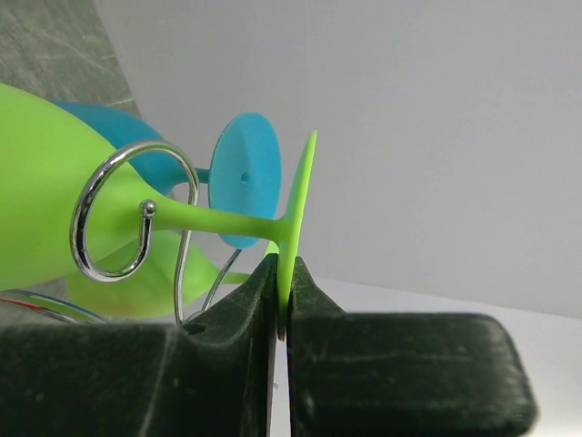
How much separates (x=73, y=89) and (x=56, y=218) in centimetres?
43.6

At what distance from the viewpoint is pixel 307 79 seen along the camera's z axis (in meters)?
0.483

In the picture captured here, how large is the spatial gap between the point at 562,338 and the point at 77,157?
0.765 m

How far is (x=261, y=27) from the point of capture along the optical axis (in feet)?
1.479

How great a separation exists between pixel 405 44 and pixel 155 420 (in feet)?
1.539

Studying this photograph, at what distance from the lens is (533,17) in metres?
0.371

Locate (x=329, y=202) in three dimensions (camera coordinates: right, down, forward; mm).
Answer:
(55, -23, 623)

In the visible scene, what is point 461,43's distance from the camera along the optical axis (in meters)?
0.404

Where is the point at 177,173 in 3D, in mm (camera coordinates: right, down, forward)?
(-79, -28, 236)

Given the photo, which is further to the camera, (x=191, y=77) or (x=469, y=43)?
(x=191, y=77)

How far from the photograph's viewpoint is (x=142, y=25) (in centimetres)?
48.6

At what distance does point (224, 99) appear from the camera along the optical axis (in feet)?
1.766

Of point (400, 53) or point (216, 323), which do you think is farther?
point (400, 53)

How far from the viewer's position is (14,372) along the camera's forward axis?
0.102 feet

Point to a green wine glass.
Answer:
[55,200]

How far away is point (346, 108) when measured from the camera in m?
0.497

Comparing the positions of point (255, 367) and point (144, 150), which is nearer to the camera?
point (255, 367)

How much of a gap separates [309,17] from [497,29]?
0.211 meters
